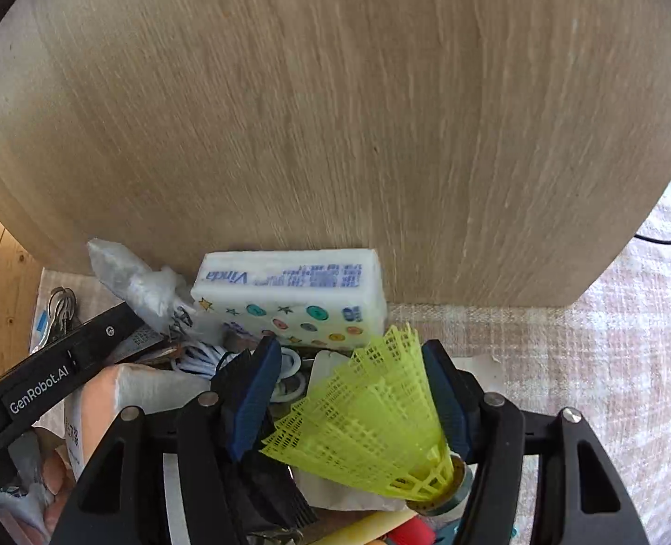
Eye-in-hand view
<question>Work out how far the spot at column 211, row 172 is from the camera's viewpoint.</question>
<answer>9 centimetres.</answer>
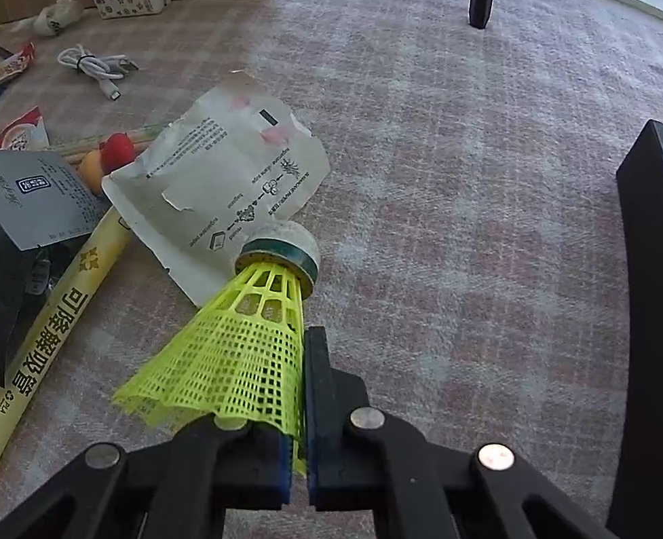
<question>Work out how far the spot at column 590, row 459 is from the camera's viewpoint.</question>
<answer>14 centimetres.</answer>
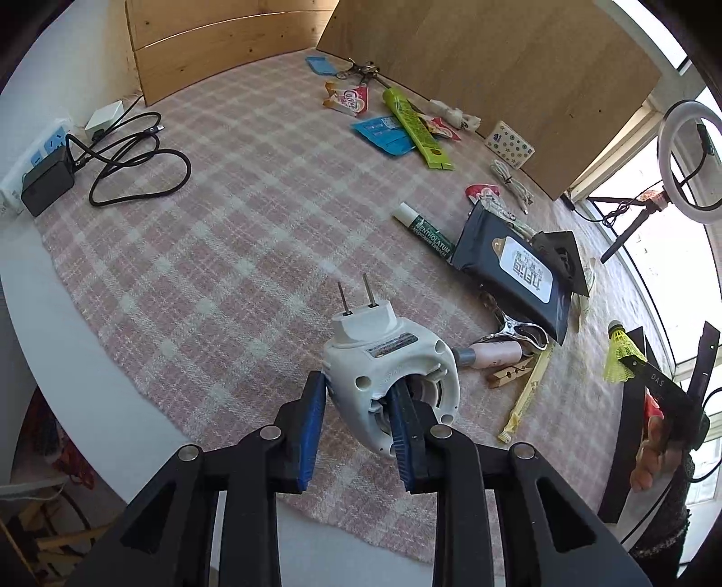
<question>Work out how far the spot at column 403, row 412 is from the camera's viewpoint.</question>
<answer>9 centimetres.</answer>
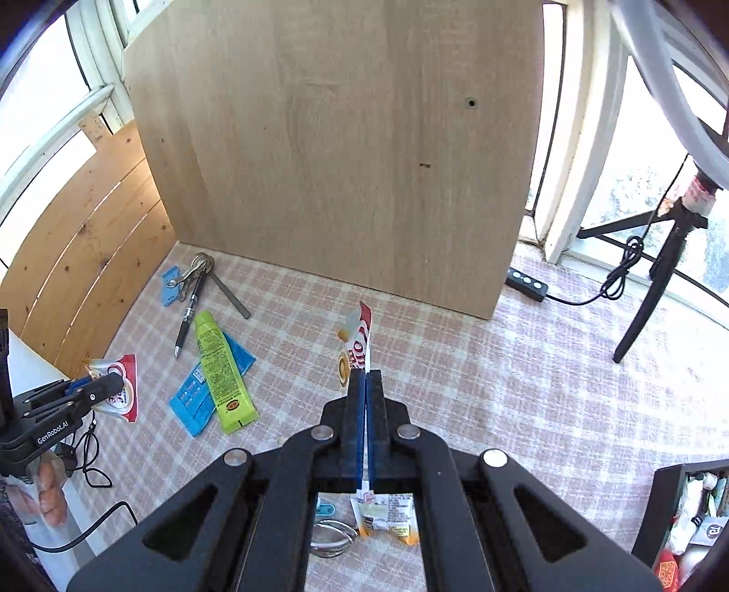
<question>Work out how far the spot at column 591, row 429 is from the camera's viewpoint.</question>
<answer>19 centimetres.</answer>
